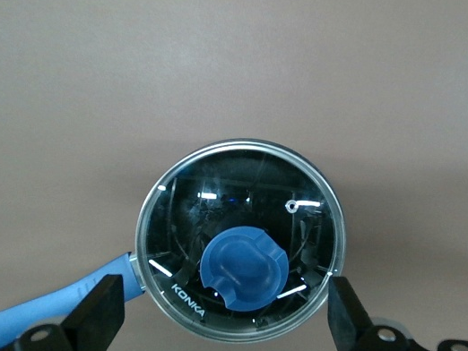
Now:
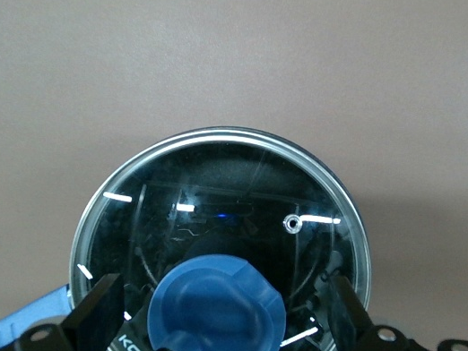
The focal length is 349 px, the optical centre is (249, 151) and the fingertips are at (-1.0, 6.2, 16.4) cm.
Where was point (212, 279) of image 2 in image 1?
[240, 242]
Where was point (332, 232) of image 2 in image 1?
[319, 212]
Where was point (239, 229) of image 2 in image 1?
[255, 210]
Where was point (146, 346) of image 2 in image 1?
[188, 292]
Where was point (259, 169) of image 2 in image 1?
[267, 167]
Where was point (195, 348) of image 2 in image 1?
[230, 287]
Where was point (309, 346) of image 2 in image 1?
[299, 298]
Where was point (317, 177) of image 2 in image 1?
[309, 174]
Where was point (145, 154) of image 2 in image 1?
[187, 159]
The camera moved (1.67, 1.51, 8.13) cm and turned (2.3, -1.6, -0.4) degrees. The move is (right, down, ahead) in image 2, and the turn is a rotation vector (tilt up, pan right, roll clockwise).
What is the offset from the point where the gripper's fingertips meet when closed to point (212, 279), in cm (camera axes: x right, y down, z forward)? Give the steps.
Match in image 1: (240, 242)
Lens distortion: small
With the camera's turn undone = (240, 242) rotated by (-2.3, 1.6, 0.4) degrees = (249, 257)
Shift in x = 249 - 212 = 37 px
Pixels from centre = 249 - 249 = 0 px
Depth = (focal length * move right - pixels from centre * move ahead) / shift = (349 * 1.67 - 0 * 8.13) / 37 = (582.83 - 0) / 37 = 582.83 / 37 = 15.8 cm
Right of the camera = (x - centre x) * depth / focal length = (212 - 249) * 15.8 / 349 = -1.7 cm
Down from the camera = (y - centre y) * depth / focal length = (279 - 151) * 15.8 / 349 = 5.8 cm
From the fingertips = (right, down, depth) - fingertips = (-1.7, 5.8, 15.8) - (-1.0, 6.2, 16.4) = (-0.7, -0.4, -0.6) cm
Between the fingers? yes
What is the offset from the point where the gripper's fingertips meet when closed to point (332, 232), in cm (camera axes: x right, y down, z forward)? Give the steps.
Match in image 1: (319, 212)
Lens distortion: small
With the camera's turn undone = (319, 212) rotated by (-2.3, 1.6, 0.4) degrees = (329, 227)
Shift in y = 227 - 232 = -5 px, too small to triangulate
Depth by eye ~ 21.0 cm
Right of the camera = (x - centre x) * depth / focal length = (332 - 249) * 21.0 / 349 = 5.0 cm
Down from the camera = (y - centre y) * depth / focal length = (232 - 151) * 21.0 / 349 = 4.9 cm
From the fingertips = (right, down, depth) - fingertips = (5.0, 4.9, 21.0) - (-1.0, 6.2, 16.4) = (6.0, -1.3, 4.6) cm
Between the fingers? no
